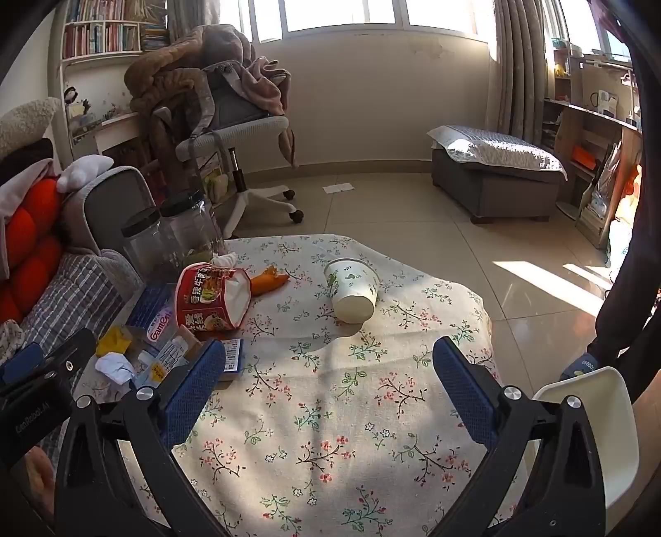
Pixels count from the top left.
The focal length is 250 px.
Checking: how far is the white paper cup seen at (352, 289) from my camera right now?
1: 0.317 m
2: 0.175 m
1
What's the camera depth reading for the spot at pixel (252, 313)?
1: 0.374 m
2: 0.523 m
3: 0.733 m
1
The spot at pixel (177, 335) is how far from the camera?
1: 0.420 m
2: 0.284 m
2
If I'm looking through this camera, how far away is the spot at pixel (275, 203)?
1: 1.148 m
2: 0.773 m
1
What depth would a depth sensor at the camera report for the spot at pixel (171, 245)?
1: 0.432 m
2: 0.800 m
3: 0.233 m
1
